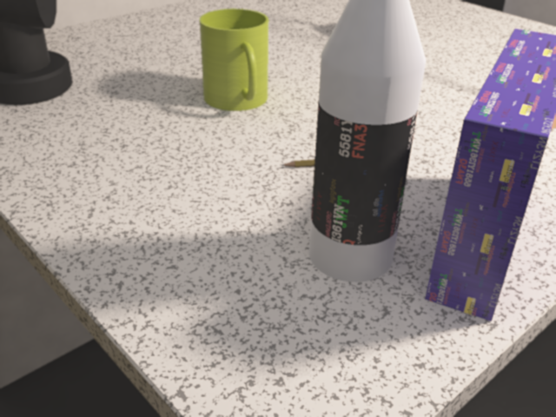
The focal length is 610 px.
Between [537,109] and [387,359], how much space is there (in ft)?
0.681

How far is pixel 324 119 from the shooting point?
1.490 ft

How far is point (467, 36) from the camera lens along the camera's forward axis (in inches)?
41.09

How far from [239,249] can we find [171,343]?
12.3cm

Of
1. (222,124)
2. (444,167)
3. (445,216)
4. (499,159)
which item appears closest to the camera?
(499,159)

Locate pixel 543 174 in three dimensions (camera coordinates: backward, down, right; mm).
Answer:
(-672, -38, 294)

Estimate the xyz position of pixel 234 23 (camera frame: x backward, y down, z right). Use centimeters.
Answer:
(-80.5, -24.5, -5.8)

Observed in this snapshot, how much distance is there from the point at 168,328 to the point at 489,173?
0.867 ft

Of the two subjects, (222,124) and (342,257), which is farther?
(222,124)

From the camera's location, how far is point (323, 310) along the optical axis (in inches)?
19.31

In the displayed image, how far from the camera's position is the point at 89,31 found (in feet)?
3.361

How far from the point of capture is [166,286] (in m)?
0.510

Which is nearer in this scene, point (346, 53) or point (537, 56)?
point (346, 53)

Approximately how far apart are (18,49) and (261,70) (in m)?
0.308

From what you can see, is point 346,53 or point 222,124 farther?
point 222,124

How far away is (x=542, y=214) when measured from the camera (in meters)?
0.608

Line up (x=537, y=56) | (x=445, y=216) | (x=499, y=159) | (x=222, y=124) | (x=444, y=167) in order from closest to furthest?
(x=499, y=159), (x=445, y=216), (x=537, y=56), (x=444, y=167), (x=222, y=124)

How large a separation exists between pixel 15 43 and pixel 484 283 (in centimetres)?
63.1

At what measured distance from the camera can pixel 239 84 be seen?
76.5 centimetres

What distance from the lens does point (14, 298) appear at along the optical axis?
121.8 centimetres

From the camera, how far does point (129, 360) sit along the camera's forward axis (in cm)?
44.6

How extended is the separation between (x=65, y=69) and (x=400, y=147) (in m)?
0.535

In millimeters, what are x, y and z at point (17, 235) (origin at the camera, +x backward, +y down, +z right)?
(-571, 26, -245)
